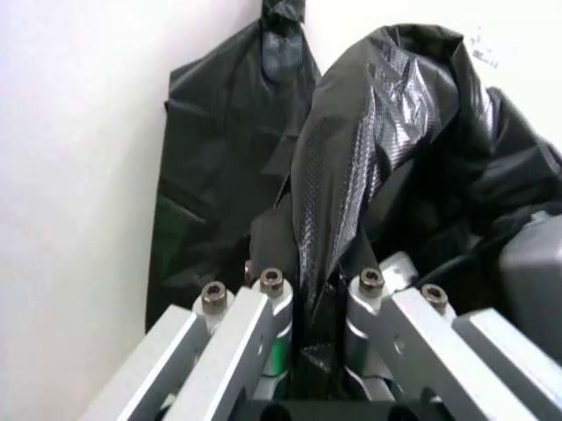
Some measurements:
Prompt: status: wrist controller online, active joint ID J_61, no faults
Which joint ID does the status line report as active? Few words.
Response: Joint ID J_61

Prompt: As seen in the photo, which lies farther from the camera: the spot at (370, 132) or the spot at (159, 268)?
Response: the spot at (159, 268)

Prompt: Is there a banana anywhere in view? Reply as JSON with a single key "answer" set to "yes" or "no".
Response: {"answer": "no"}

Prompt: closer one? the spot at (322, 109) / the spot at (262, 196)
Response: the spot at (322, 109)

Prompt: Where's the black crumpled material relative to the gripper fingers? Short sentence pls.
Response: Part of it hangs down between the gripper fingers.

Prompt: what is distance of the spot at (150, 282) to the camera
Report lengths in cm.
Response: 37 cm

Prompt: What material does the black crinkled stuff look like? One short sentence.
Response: It looks like thin, shiny plastic sheeting.

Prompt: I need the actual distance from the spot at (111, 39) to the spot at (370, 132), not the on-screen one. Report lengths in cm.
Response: 36 cm

